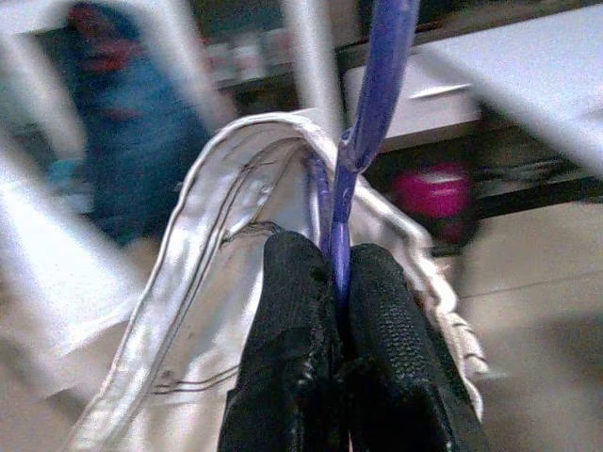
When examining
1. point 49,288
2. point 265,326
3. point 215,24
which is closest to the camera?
point 265,326

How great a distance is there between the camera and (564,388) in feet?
2.726

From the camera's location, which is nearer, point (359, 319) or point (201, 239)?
point (359, 319)

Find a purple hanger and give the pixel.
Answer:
[372, 104]

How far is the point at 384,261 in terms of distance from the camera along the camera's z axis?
8.3cm

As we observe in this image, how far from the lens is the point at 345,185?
3.02 inches

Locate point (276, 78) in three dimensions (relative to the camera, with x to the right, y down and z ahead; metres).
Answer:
(-0.062, -0.345, 0.923)

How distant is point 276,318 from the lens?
0.211 feet

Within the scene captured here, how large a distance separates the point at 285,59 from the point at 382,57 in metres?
0.923

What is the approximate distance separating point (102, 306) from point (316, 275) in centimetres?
41.0

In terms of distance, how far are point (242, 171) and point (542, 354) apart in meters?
1.000

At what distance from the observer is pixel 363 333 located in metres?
0.064

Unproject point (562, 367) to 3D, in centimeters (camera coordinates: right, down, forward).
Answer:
(58.7, 32.9, 86.0)

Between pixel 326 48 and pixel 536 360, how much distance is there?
2.864 feet

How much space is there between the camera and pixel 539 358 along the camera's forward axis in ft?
2.905

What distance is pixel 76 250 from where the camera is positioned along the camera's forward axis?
0.384 meters

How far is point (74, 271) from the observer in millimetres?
393
